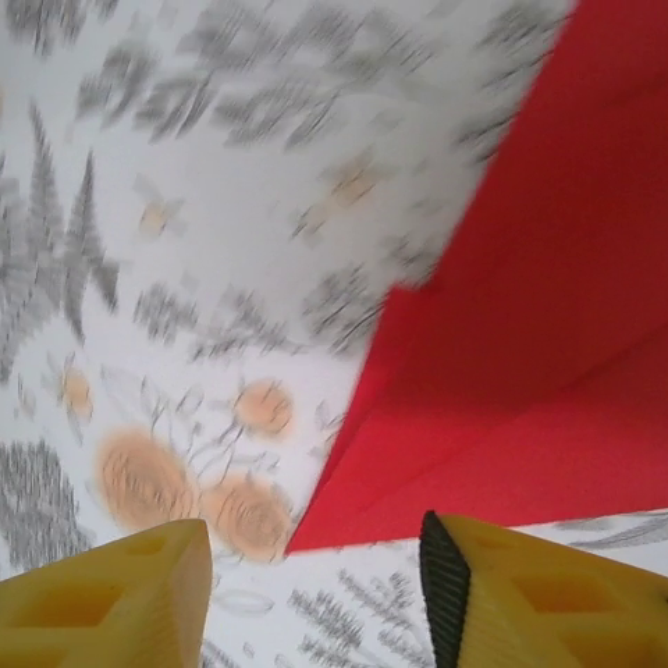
Q1. What distance separates the red paper at x=607, y=223 from the camera? No need to be exact.
A1. The camera is 12 centimeters from the red paper at x=607, y=223.

Q2. For a straight-on approach to the red paper at x=607, y=223, what lateral and vertical repositioning does the gripper need first? No need to be exact.
A2. 6 centimeters to the right and 4 centimeters up in the gripper frame.

